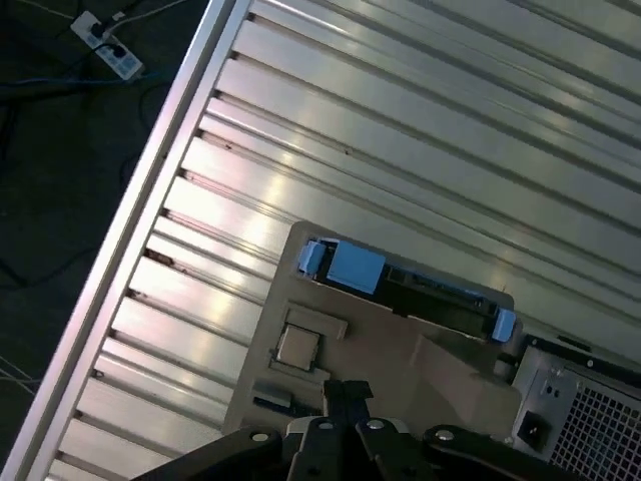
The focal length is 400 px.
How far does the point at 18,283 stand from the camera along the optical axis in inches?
46.24

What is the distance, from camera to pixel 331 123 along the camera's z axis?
1.215 ft

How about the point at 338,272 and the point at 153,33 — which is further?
the point at 153,33

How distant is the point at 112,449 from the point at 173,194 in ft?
0.782

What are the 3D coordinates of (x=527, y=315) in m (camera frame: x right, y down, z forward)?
(0.196, 0.065, 0.371)

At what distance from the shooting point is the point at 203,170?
0.365 metres

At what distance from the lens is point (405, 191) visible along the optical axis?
0.371 metres

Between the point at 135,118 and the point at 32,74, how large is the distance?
0.311 metres

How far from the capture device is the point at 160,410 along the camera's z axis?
0.360 metres

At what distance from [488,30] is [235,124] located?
25.8 centimetres

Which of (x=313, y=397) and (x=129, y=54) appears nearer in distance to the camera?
(x=313, y=397)

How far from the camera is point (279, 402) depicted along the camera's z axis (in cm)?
33.3

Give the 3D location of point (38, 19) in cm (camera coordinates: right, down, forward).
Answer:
(-82.8, -67.0, 115.9)

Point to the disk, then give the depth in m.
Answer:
(431,296), 0.212 m

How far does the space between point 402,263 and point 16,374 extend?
1327mm

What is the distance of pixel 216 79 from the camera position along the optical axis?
1.205 feet

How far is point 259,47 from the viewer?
1.212ft

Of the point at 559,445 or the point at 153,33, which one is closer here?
the point at 559,445
